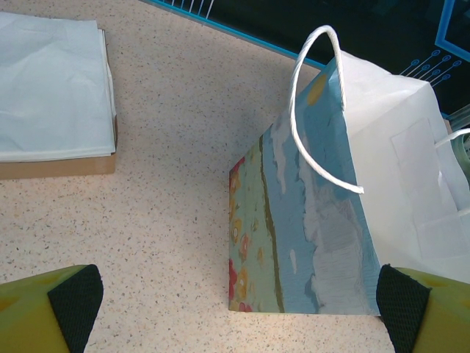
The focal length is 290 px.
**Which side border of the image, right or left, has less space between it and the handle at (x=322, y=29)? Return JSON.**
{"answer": "right"}

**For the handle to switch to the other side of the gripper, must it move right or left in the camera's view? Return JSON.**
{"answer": "left"}

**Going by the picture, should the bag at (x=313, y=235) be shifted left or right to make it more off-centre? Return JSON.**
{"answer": "right"}

